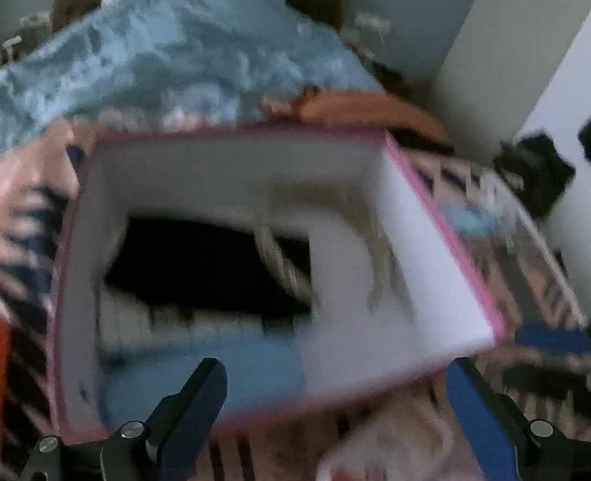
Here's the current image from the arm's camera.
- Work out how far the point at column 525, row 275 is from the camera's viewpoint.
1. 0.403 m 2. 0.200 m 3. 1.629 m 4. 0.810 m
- 1.
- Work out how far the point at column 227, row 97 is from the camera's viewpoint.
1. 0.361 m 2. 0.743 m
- 2.
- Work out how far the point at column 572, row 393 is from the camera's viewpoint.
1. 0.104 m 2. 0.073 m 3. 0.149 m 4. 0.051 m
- 1.
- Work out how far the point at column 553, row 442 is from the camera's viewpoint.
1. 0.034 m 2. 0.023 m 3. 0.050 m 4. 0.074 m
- 3.
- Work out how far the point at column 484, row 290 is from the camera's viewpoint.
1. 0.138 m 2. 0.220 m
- 2.
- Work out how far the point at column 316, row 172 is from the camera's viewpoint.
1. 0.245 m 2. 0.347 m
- 2.
